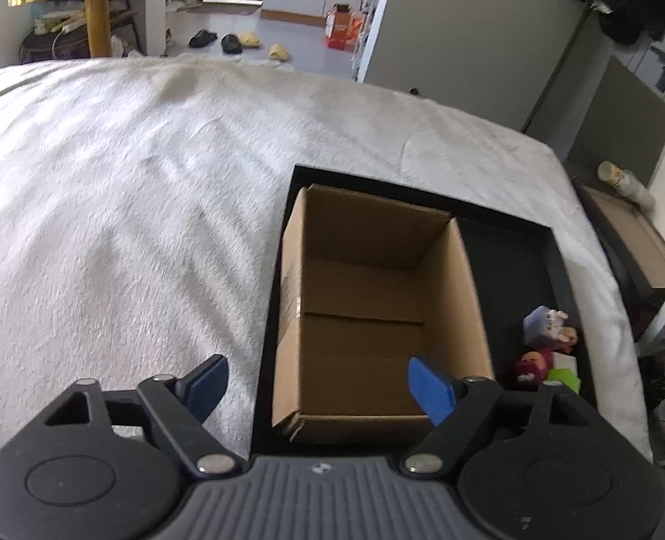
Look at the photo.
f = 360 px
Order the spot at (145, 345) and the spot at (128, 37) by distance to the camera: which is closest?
the spot at (145, 345)
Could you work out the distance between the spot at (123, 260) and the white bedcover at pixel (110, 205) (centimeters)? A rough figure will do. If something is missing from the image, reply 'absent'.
10 cm
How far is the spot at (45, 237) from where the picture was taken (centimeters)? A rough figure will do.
33 cm
